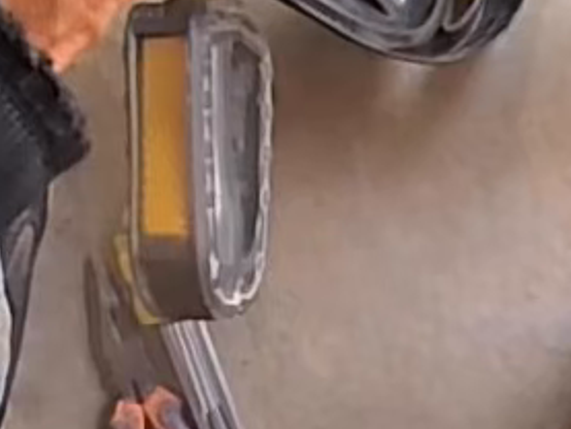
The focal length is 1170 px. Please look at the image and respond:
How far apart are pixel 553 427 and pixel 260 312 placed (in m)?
0.190

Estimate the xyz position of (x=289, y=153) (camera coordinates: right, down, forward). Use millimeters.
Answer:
(2, -36, 694)

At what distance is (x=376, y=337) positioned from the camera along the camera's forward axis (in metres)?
0.710

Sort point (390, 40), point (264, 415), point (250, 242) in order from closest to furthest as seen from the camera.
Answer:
point (250, 242)
point (390, 40)
point (264, 415)

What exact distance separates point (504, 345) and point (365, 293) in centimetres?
9.0

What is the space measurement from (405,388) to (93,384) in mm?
185

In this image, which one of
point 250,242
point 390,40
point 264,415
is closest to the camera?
point 250,242

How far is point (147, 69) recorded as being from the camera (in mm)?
293

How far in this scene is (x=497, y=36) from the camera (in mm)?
699

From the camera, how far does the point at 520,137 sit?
715 millimetres

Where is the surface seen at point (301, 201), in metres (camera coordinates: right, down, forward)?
(0.010, -0.008, 0.700)

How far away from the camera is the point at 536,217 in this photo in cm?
72.1

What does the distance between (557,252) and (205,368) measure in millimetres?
227

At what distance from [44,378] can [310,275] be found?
0.166 metres

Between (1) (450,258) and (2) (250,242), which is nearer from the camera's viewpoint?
(2) (250,242)

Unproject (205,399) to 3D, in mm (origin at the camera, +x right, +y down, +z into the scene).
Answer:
(-46, 104, 676)

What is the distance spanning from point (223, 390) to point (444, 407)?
136 mm

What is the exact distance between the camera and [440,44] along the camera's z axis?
659 millimetres

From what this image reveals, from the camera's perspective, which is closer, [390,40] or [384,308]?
[390,40]

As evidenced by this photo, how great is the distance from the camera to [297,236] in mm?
701

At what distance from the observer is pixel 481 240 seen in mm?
716

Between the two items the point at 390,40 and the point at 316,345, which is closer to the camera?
the point at 390,40

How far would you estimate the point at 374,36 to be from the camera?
0.625 m
